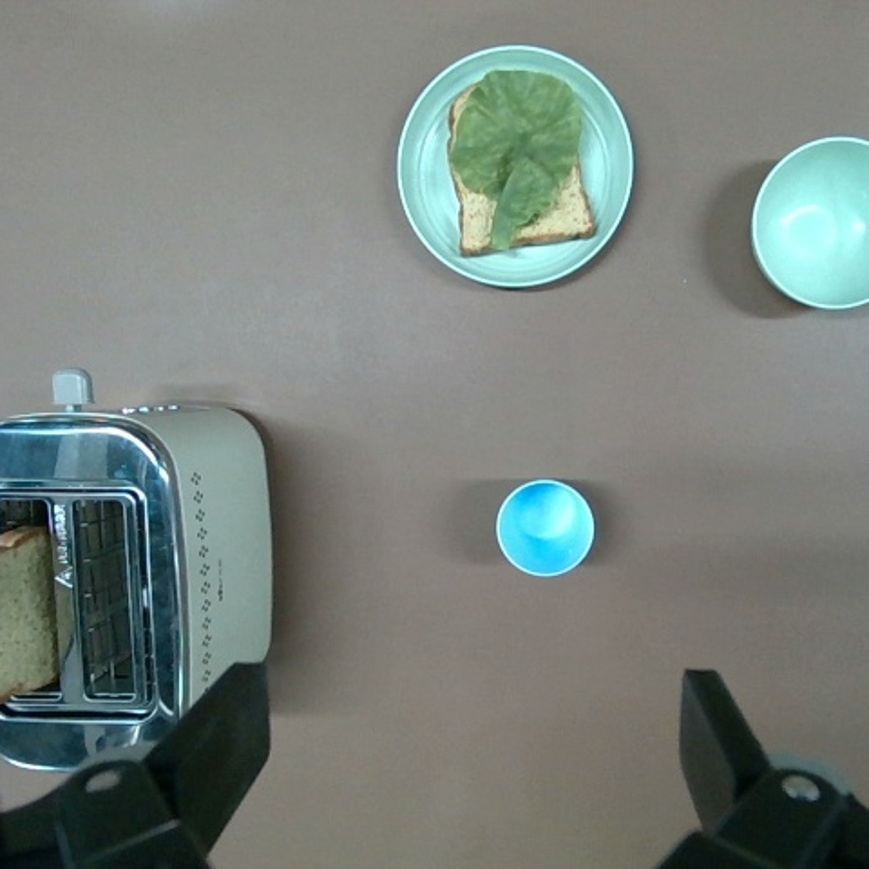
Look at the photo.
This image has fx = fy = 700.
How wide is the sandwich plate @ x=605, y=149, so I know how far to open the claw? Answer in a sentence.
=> The sandwich plate @ x=605, y=149 measures 19.9 cm across.
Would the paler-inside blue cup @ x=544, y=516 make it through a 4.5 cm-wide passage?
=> Nope
